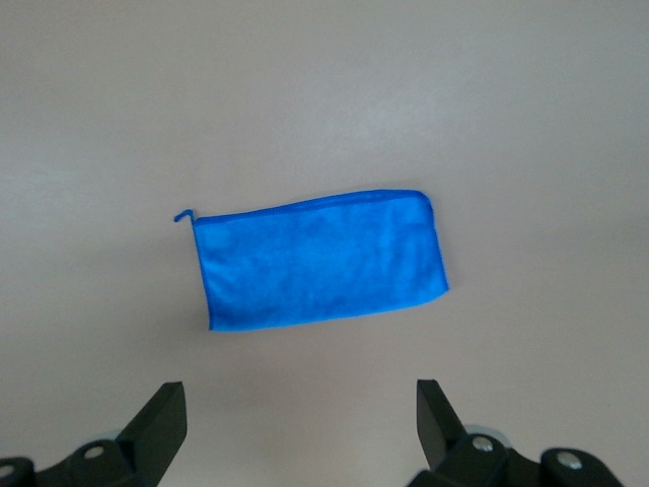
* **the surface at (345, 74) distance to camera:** 439 mm
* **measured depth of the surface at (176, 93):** 442 mm
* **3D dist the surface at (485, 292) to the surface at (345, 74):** 311 mm
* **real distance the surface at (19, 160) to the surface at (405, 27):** 468 mm
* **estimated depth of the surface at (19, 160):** 455 mm
